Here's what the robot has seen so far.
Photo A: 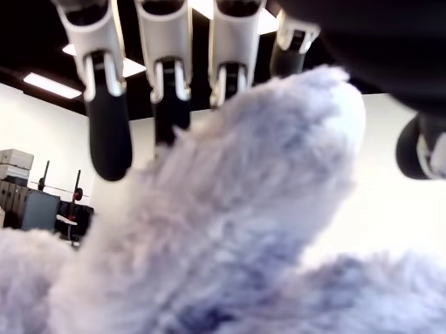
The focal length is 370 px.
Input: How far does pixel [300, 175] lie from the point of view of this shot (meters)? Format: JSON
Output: {"estimate_m": 0.067}
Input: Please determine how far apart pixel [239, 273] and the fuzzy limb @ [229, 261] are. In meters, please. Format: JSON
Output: {"estimate_m": 0.003}
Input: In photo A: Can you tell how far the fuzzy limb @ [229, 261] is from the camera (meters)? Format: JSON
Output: {"estimate_m": 0.061}
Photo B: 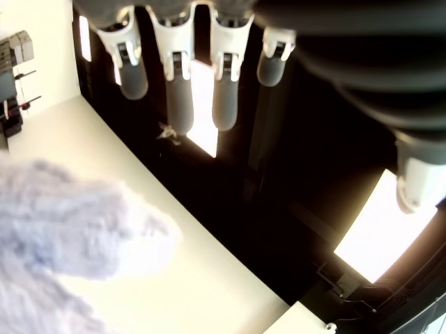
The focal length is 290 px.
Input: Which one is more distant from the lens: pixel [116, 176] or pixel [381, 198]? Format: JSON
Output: {"estimate": "pixel [116, 176]"}
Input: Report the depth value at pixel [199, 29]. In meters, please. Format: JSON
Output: {"estimate_m": 3.137}
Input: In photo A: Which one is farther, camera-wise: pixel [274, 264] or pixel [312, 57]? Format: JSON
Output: {"estimate": "pixel [312, 57]"}
